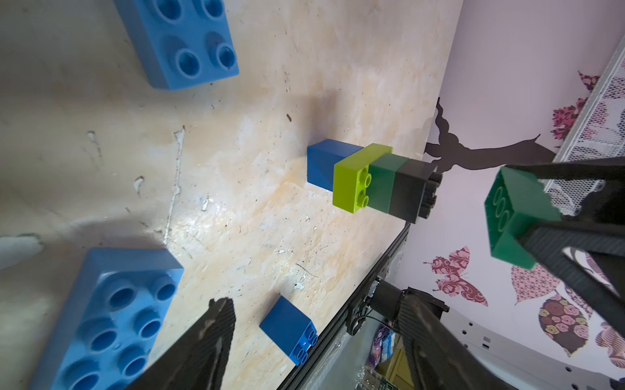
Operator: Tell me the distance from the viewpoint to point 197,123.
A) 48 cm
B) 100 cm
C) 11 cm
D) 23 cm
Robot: C
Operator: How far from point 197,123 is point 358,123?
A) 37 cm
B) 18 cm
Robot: B
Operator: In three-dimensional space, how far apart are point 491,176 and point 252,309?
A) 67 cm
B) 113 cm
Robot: A
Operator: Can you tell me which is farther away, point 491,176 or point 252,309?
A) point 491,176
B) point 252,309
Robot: A
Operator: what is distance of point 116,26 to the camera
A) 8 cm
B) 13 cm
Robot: A
